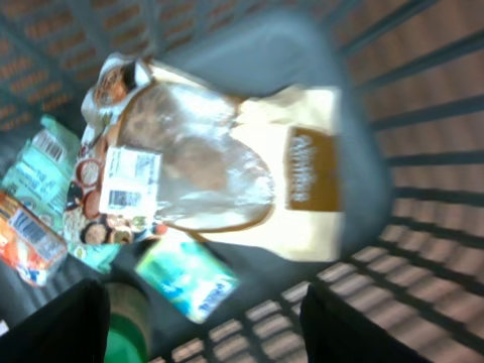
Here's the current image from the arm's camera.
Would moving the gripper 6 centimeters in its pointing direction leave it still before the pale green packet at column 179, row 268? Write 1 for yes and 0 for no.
1

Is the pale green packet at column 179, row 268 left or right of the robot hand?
left

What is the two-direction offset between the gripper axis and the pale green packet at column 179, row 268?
left 1.9 centimeters / down 11.7 centimeters

